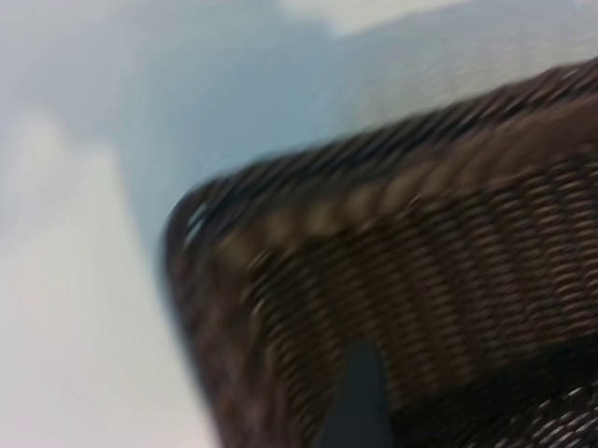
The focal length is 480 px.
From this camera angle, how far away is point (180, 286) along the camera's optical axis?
216 mm

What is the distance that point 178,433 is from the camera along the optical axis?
217mm

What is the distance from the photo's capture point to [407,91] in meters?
0.250

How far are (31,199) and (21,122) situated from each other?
33 mm

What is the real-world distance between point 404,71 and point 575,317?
0.159 metres

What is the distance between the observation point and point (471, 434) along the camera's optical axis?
0.804 ft

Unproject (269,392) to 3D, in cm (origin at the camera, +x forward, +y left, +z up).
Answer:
(22.5, 1.6, -8.4)

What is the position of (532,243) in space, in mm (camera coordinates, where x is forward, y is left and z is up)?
(253, -118, -16)

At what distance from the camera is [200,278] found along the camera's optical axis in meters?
0.217

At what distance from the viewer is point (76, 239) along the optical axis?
208 millimetres

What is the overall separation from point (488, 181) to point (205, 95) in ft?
0.483

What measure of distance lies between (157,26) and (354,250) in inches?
5.45

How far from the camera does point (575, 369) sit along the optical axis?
0.846ft

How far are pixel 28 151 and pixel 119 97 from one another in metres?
0.044

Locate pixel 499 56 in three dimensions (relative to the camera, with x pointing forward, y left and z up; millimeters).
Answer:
(263, -105, 84)

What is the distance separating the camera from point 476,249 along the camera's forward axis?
0.248 m

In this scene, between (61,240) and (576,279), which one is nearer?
(61,240)

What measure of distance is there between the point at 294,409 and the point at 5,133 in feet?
0.579

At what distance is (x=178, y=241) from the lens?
218 mm
